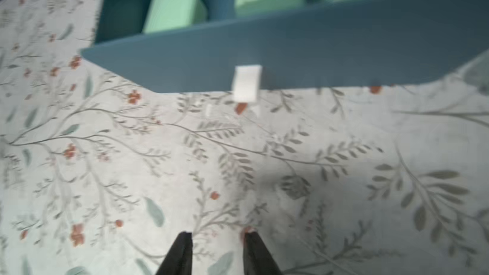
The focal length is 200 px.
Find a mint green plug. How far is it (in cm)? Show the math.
Pixel: (177, 9)
Opposite edges: (147, 14), (204, 5)
Size in the image = √((204 - 147)² + (14 - 5)²) = 58 px
Real size ≈ 4.4 cm
Depth = focal length · real size / size in the image = 200 · 4.4 / 58 = 15.2 cm
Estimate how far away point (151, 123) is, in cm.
17.2
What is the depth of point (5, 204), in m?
0.224
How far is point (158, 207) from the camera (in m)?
0.153
